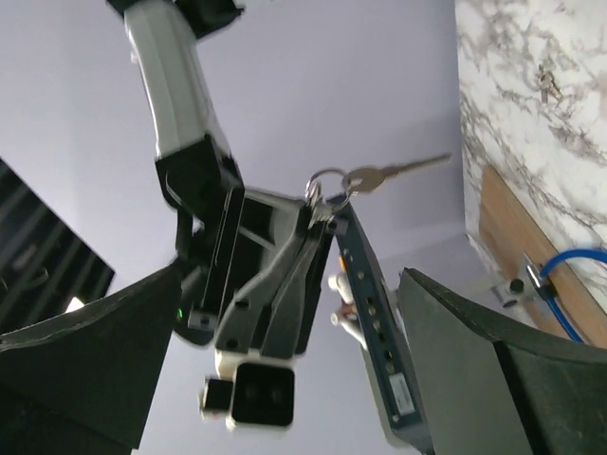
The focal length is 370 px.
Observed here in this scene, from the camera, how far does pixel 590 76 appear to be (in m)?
0.399

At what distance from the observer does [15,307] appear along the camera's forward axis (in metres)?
2.003

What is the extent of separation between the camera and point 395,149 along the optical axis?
2.897ft

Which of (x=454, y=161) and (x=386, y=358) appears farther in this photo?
(x=454, y=161)

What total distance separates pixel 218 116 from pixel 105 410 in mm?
763

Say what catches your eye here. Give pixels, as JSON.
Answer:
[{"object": "key", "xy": [394, 172]}]

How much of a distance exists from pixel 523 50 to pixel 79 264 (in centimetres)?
232.4

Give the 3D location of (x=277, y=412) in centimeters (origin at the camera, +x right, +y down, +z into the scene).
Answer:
(-1.9, 11.8, 24.0)

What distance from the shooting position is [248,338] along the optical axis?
22.1 cm

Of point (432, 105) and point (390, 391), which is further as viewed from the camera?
point (432, 105)

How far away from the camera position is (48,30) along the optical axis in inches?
25.19

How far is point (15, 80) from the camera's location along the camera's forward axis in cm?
68.5

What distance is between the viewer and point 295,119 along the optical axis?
0.809 meters

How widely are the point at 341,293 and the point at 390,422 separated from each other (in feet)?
0.926

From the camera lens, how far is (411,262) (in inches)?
42.71

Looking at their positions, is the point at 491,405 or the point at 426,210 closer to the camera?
the point at 491,405

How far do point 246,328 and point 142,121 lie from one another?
27.01 inches

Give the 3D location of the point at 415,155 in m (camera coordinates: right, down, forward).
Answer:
(0.267, -0.185, 0.900)
